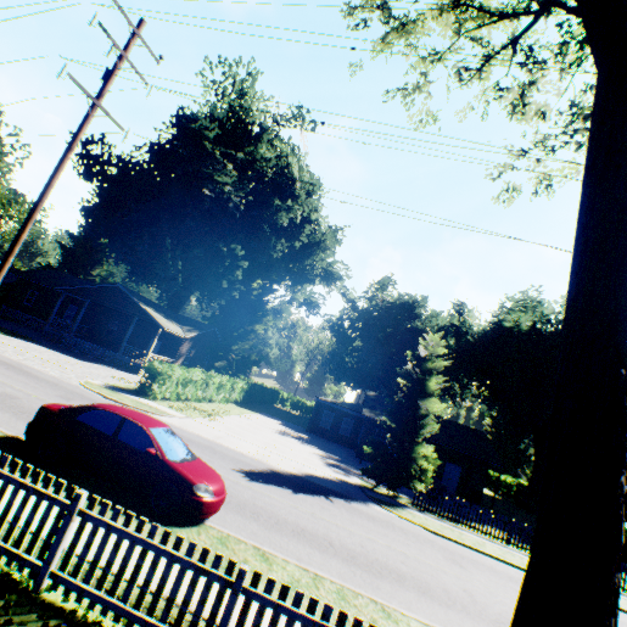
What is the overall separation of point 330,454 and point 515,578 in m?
15.4

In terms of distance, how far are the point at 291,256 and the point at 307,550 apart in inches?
1729

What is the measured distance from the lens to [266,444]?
74.3 feet

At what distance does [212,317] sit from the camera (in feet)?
158

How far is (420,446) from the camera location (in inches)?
767

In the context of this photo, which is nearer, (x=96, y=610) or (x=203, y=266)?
(x=96, y=610)

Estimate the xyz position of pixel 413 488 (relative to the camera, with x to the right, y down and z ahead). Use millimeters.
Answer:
(5083, 8920, 20104)

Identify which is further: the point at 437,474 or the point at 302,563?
the point at 437,474

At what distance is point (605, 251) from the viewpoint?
353 centimetres

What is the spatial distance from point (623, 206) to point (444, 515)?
2005cm

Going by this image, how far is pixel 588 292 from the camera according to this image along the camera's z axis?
138 inches

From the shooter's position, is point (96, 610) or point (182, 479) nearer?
point (96, 610)

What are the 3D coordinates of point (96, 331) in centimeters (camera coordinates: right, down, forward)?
(-2188, 181, 3940)

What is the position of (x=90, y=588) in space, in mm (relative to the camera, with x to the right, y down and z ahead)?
(-2941, 3626, 5245)

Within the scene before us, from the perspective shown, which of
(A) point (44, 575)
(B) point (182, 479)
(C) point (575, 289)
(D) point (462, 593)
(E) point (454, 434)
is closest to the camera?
(C) point (575, 289)

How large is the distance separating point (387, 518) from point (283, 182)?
41.4m

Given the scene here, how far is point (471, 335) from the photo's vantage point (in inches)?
1683

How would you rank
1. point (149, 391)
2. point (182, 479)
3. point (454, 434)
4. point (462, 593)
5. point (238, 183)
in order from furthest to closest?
point (238, 183), point (454, 434), point (149, 391), point (462, 593), point (182, 479)

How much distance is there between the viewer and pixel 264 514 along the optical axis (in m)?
11.3

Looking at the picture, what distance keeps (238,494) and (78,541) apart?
721cm

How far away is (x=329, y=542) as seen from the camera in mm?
11029

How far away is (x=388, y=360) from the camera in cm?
5845

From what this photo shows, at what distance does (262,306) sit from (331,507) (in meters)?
37.6
